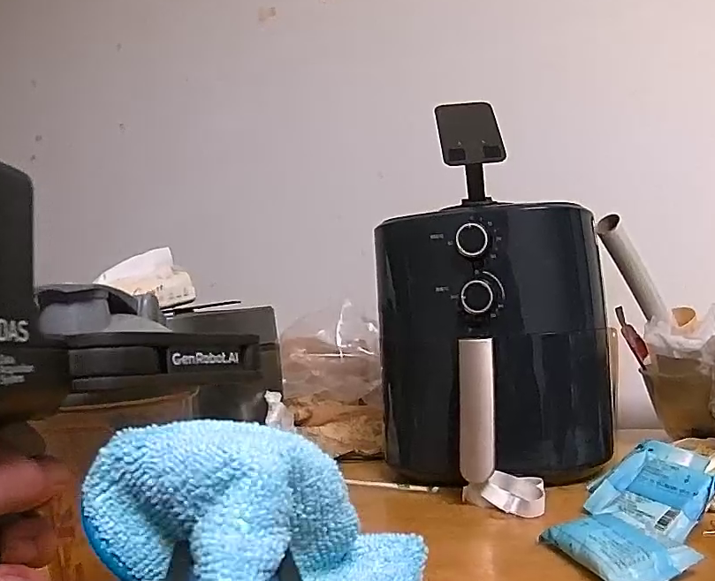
[request] Of the two, the spot at (387, 373) and the spot at (424, 78), which one is farther back?
[reply] The spot at (424, 78) is further.
[request] the depth at the spot at (647, 243)?
[reply] It's roughly 103.9 cm from the lens.
[request] Need the farther of the spot at (357, 66) and the spot at (538, 529) from the camera.
[reply] Farther: the spot at (357, 66)
[request] Depth of the spot at (391, 105) from the viewer?
[reply] Somewhere near 118.8 cm.
[request] The spot at (644, 471) — depth?
[reply] 53.8 cm, roughly.
[request] Compute the norm of the vector from the spot at (647, 243) to the spot at (644, 471).
[reply] It comes to 60.2 cm.
[request] Quick check: how far is the spot at (538, 529) from the spot at (391, 105)?
[reply] They're about 86.1 cm apart.
